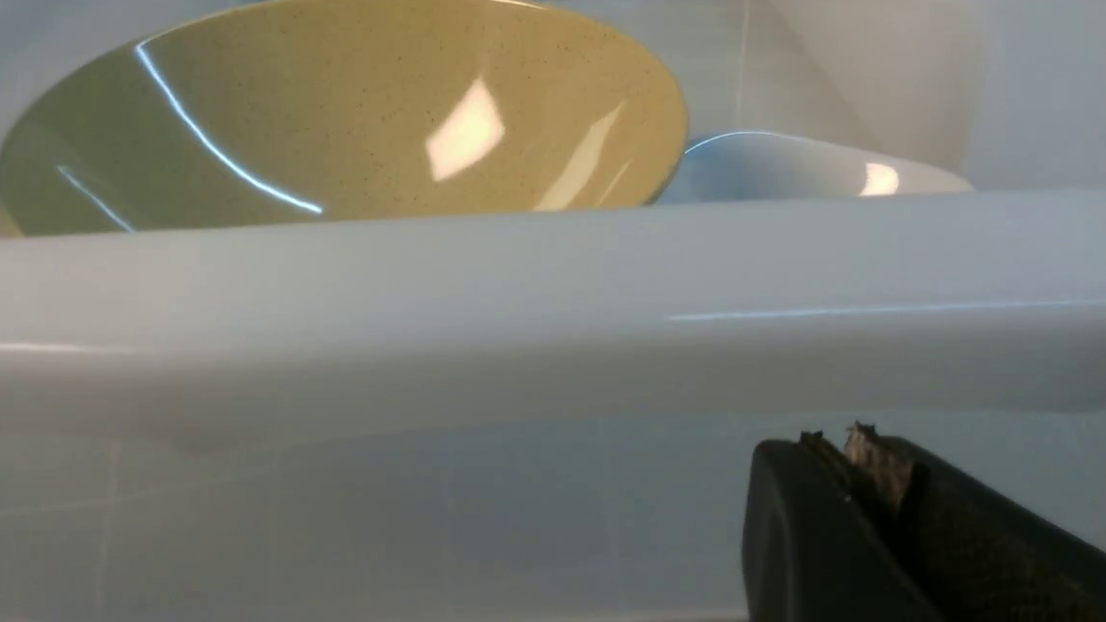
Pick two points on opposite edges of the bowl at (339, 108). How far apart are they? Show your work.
Real size ~ 22.3 cm
Edge pixels: (17, 122), (679, 89)
Size in pixels = sqrt((679 - 17)**2 + (122 - 89)**2) = 663 px
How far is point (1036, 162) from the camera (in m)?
0.32
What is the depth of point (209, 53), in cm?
36.8
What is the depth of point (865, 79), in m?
0.45
